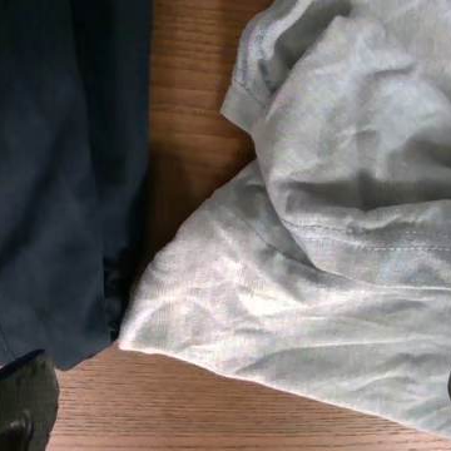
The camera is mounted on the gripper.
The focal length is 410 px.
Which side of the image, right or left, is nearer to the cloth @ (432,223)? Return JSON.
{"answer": "right"}

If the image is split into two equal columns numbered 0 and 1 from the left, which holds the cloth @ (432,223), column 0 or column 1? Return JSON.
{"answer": "column 1"}

